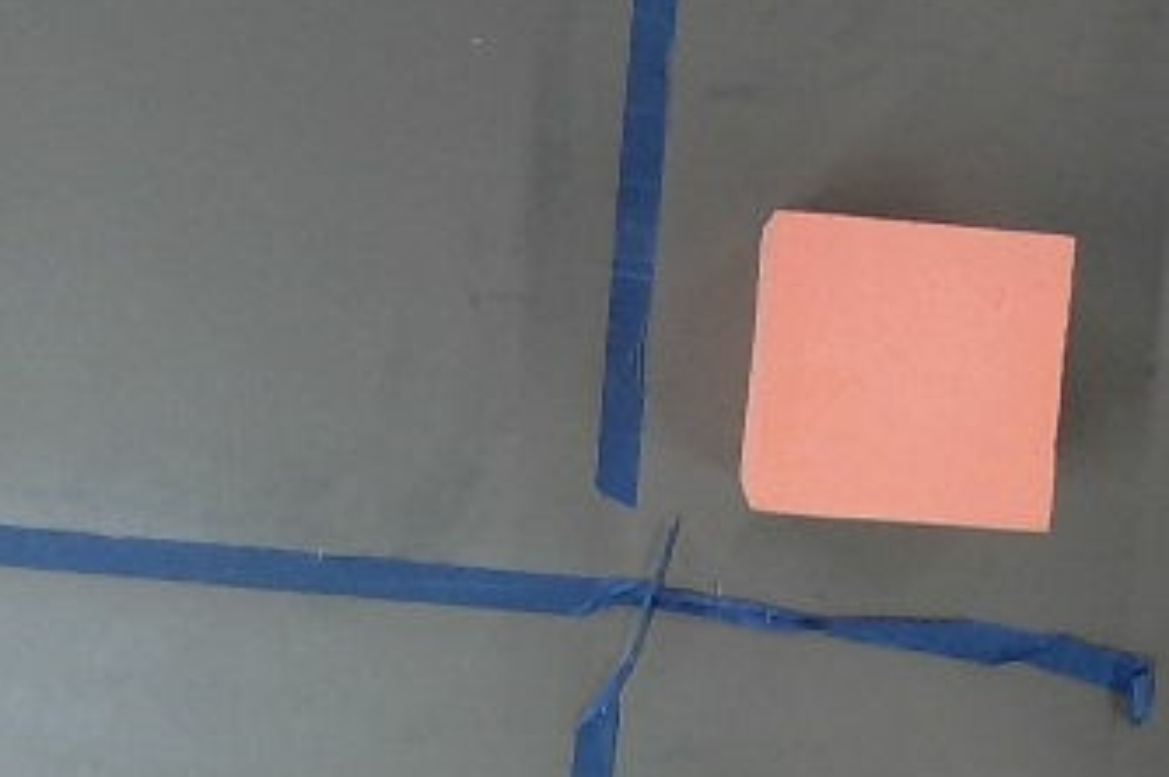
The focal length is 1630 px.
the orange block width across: 61 mm
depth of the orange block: 324 mm
